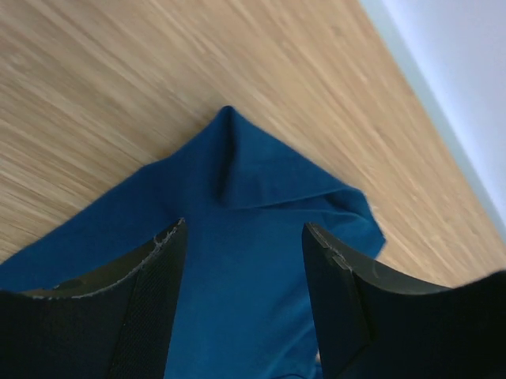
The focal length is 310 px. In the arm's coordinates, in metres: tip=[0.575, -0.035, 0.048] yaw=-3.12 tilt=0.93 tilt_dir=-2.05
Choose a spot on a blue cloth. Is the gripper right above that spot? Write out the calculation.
Blue cloth: at (245, 193)
Where the gripper would land: (216, 218)
Offset right in the picture: about 0.017 m
Offset up in the picture: about 0.014 m
Picture right, in the arm's axes = (cos(yaw), sin(yaw)) = (cos(-3.12), sin(-3.12)) = (-1.000, -0.022)
Picture up, in the arm's axes = (-sin(yaw), cos(yaw)) = (0.022, -1.000)
Move = offset right * picture right + offset up * picture up = 0.017 * (-1.000, -0.022) + 0.014 * (0.022, -1.000) = (-0.017, -0.014) m
Goal = tip + move = (0.575, -0.035) + (-0.017, -0.014) = (0.558, -0.049) m
Distance to move = sqrt((-0.017)^2 + (-0.014)^2) = 0.022 m
Lined up (within 0.02 m)? 0.022 >= 0.02, so no
